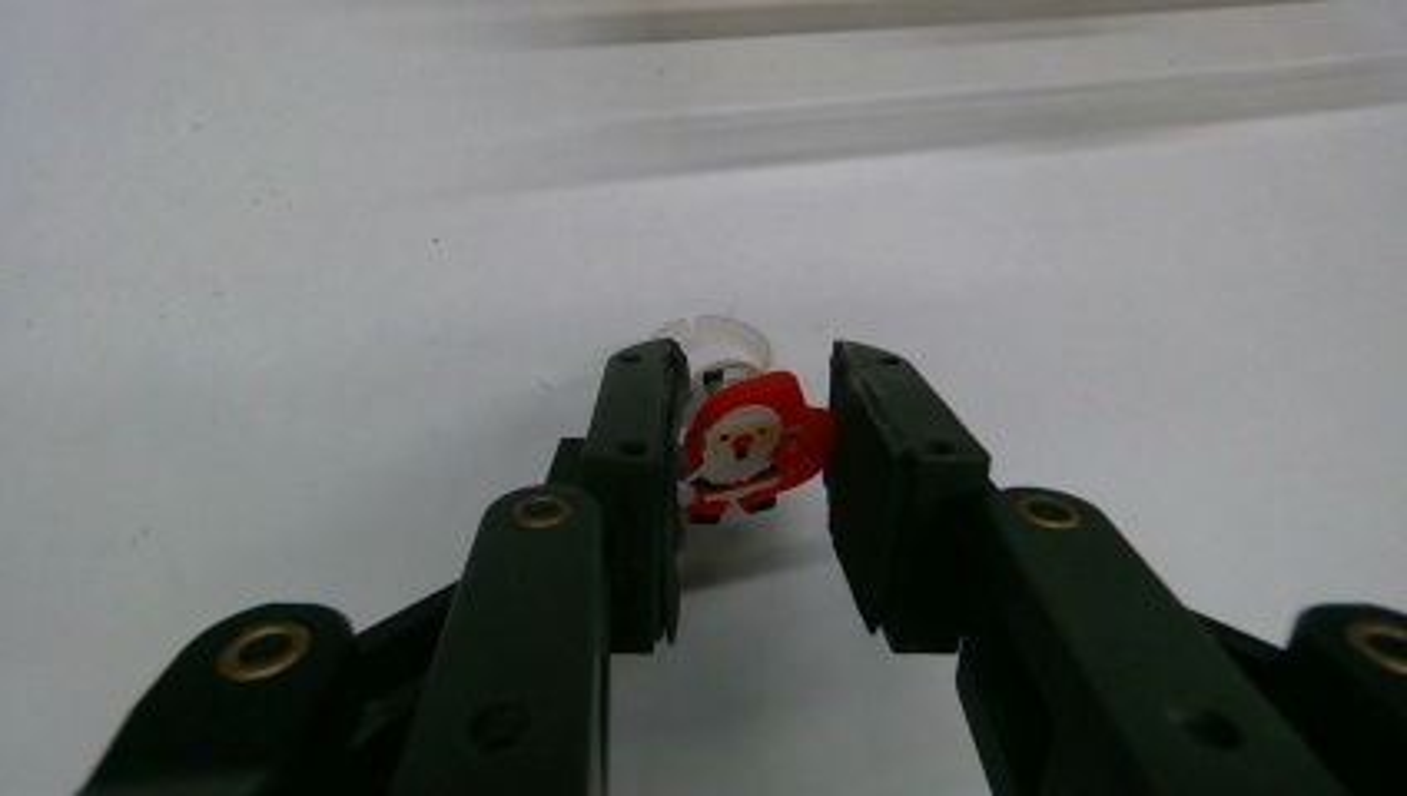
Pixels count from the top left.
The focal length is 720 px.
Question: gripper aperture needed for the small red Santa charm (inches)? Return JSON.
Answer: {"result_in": 0.8}

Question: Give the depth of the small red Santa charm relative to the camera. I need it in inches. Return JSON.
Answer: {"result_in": 3.9}

